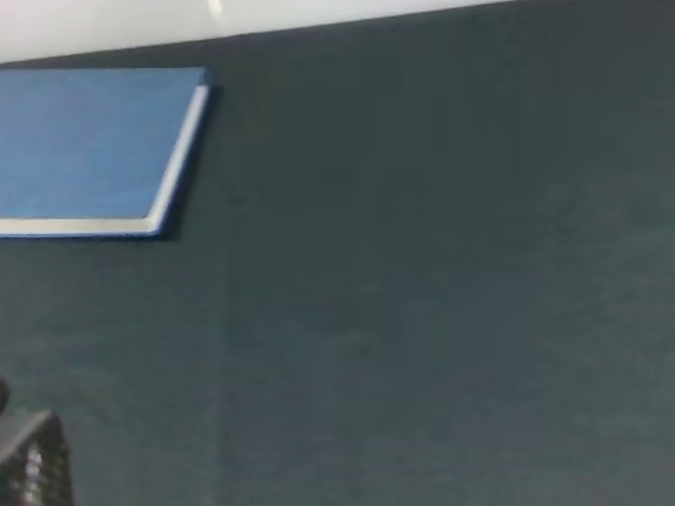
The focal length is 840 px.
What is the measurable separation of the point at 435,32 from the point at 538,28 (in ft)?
0.241

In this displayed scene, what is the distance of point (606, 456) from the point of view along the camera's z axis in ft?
1.249

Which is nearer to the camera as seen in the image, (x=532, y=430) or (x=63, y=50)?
(x=532, y=430)

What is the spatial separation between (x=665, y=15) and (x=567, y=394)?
1.089 feet

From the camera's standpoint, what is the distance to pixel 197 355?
0.446 meters

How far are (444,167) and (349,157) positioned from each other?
6.0 cm

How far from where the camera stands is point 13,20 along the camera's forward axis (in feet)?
2.064

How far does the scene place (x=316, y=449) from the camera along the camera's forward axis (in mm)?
400

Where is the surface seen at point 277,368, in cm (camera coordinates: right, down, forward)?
(-3.0, 5.9, 43.3)

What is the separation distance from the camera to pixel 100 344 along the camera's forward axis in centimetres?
45.9

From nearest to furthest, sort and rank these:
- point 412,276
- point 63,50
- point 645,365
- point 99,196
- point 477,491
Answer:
point 477,491 < point 645,365 < point 412,276 < point 99,196 < point 63,50

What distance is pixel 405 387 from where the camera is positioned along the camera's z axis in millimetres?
416

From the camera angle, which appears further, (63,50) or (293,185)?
(63,50)

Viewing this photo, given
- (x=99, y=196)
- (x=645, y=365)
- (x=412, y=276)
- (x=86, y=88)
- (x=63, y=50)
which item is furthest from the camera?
(x=63, y=50)

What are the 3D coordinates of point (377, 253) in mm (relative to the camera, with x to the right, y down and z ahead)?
(23, 0, 478)

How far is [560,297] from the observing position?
1.451 feet

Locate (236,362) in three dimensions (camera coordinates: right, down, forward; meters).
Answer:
(-0.052, 0.057, 0.439)

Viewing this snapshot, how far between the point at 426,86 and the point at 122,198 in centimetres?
21.5

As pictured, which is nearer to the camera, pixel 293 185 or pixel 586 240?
pixel 586 240

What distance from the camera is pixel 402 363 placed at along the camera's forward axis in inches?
16.77

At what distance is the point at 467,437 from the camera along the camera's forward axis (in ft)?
1.295

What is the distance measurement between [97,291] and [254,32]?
0.258 m

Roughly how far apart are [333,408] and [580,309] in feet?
0.453
